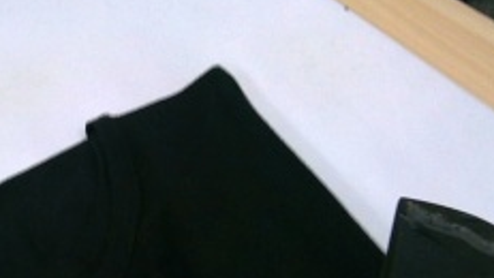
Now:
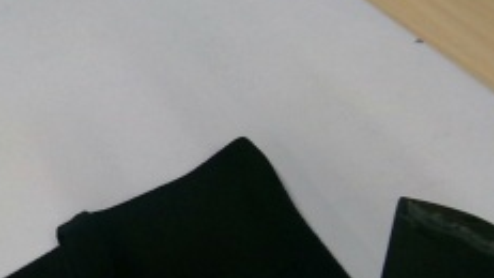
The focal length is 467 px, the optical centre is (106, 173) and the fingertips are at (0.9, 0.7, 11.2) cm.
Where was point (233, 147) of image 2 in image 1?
[210, 72]
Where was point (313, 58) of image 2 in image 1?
[270, 19]
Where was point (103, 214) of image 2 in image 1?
[120, 120]
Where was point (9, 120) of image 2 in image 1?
[46, 61]
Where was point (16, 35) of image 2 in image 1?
[48, 5]
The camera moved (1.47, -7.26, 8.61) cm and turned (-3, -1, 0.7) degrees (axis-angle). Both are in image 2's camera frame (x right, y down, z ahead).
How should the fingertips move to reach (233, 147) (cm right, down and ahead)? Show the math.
In image 1: (210, 72)
Lens distortion: small
Without the rotation = (210, 72) rotated by (3, 1, -0.7) degrees = (219, 44)
Parallax in y = 44 - 147 = -103 px
Pixels from centre = 44 - 173 = -129 px
Depth = (focal length * move down - pixels from centre * move ahead) / parallax = (467 * (-7.26) - (-129) * 8.61) / (-103) = (-3390.42 - (-1110.69)) / (-103) = -2279.73 / (-103) = 22.1 cm
Right of the camera = (x - centre x) * depth / focal length = (233 - 106) * 22.1 / 467 = 6.0 cm
Down from the camera = (y - centre y) * depth / focal length = (147 - 173) * 22.1 / 467 = -1.2 cm
Offset = (right, down, depth) - fingertips = (6.0, -1.2, 22.1) - (0.9, 0.7, 11.2) = (5.1, -1.9, 10.9) cm
Between the fingers? no
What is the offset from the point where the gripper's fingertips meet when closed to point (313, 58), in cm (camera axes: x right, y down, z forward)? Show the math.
In image 1: (270, 19)
Lens distortion: small
Without the rotation = (270, 19) rotated by (3, 1, -0.7) degrees = (280, -12)
Parallax in y = -12 - 58 = -70 px
Pixels from centre = -12 - 173 = -185 px
Depth = (focal length * move down - pixels from centre * move ahead) / parallax = (467 * (-7.26) - (-185) * 8.61) / (-70) = (-3390.42 - (-1592.85)) / (-70) = -1797.57 / (-70) = 25.7 cm
Right of the camera = (x - centre x) * depth / focal length = (313 - 106) * 25.7 / 467 = 11.4 cm
Down from the camera = (y - centre y) * depth / focal length = (58 - 173) * 25.7 / 467 = -6.3 cm
Offset = (right, down, depth) - fingertips = (11.4, -6.3, 25.7) - (0.9, 0.7, 11.2) = (10.5, -7.0, 14.5) cm
Between the fingers? no
